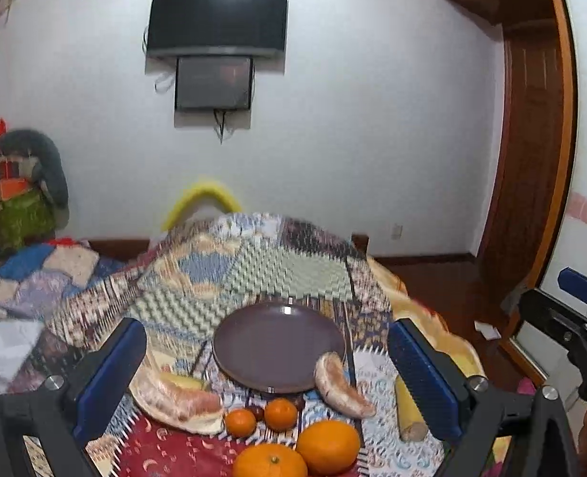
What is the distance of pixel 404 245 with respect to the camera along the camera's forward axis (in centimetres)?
204.2

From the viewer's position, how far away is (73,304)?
1.331ft

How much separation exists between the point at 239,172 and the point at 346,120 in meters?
0.686

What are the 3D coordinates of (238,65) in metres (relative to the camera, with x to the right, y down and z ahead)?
(-0.261, -0.880, 1.290)

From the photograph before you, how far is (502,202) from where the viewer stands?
1.831 meters

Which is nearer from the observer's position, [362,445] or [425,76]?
[362,445]

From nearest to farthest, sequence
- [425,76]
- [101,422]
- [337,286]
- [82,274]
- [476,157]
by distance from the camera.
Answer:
[101,422] → [337,286] → [82,274] → [425,76] → [476,157]

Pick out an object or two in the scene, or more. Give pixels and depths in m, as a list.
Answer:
- empty purple plate (277, 347): 0.414 m
- cloth-covered table (248, 264): 0.671 m
- bigger pomelo segment (179, 399): 0.270 m

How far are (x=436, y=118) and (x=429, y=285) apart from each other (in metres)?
1.126

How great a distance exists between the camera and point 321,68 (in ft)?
4.743

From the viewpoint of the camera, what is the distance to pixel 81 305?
413 mm

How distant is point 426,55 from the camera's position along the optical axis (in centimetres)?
151.5

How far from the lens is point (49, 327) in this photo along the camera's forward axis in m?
0.345

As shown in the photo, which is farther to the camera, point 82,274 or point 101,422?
point 82,274

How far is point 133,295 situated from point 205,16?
141.7 centimetres

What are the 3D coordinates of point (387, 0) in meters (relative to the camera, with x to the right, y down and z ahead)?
(0.632, -1.484, 1.323)

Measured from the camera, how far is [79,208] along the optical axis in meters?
1.422

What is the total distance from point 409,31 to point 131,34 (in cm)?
167.3
